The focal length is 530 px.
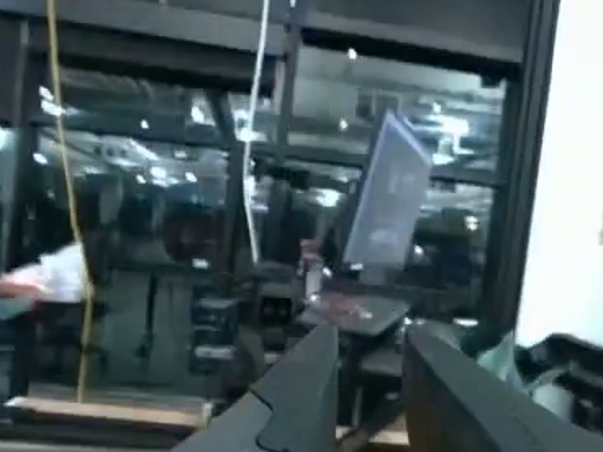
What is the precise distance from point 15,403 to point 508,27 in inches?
129.87

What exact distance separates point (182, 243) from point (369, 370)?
8.861 ft

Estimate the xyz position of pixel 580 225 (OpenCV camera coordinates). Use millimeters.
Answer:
(1691, -4, 3143)

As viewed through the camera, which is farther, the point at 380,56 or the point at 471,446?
the point at 380,56

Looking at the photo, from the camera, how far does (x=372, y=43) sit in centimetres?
330.7

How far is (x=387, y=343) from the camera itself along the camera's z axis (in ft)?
4.313

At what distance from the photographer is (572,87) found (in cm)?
314.1

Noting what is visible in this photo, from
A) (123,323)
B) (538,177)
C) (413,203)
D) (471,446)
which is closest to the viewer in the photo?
(471,446)

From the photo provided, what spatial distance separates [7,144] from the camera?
340.5cm

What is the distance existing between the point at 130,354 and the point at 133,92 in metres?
1.766

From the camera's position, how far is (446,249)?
3561 millimetres

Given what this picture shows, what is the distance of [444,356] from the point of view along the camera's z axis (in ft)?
0.287

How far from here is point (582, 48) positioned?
3.136m

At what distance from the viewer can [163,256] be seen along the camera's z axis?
3646 mm

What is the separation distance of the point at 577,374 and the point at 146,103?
3.330 m

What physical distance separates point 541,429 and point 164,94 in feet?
12.524

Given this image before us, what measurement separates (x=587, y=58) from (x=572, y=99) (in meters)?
0.254

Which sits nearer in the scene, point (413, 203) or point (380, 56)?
point (413, 203)

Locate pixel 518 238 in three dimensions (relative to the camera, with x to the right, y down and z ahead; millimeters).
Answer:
(1334, 77, 3208)

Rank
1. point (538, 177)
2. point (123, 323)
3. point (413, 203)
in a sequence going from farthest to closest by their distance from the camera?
point (123, 323) → point (538, 177) → point (413, 203)

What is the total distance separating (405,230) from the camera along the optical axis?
153.0cm

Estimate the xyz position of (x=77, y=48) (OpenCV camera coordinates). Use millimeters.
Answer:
(-1332, -1056, 3266)

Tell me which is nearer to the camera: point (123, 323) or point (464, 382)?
point (464, 382)
